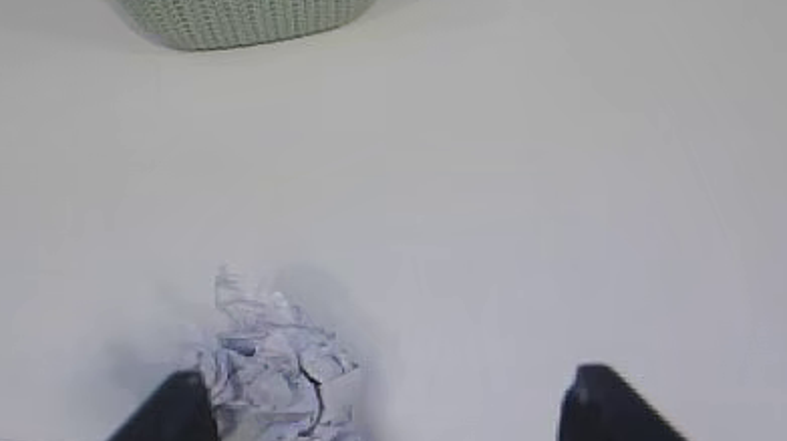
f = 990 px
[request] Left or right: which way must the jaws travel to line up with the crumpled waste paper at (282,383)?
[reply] Left.
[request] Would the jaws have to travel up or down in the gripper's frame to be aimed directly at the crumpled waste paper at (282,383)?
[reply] Down.
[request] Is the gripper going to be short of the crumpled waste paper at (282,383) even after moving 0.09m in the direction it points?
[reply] Yes.
